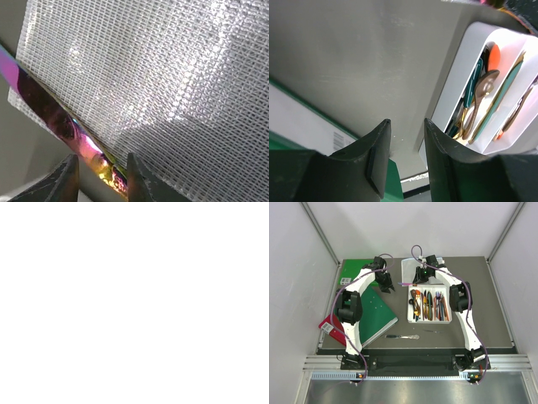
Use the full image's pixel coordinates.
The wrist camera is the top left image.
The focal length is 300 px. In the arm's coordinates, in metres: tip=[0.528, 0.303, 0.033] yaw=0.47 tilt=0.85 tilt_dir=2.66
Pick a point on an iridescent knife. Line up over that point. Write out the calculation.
Iridescent knife: at (39, 98)
Where the gripper would land: (109, 156)
Gap right in the picture ≈ -0.049 m
Gap up in the picture ≈ 0.026 m
Picture right, in the arm's axes = (cos(yaw), sin(yaw)) = (cos(0.47), sin(0.47)) = (0.892, 0.453)
Picture up, in the arm's axes = (-sin(yaw), cos(yaw)) = (-0.453, 0.892)
Move = gap right * picture right + gap up * picture up = -0.049 * (0.892, 0.453) + 0.026 * (-0.453, 0.892) = (-0.055, 0.001) m
Target = tip + move = (0.528, 0.303) + (-0.055, 0.001) = (0.473, 0.304) m
Length of the move = sqrt((-0.055)^2 + 0.001^2) = 0.055 m
Lined up before the move (within 0.02 m)? 0.055 >= 0.02, so no
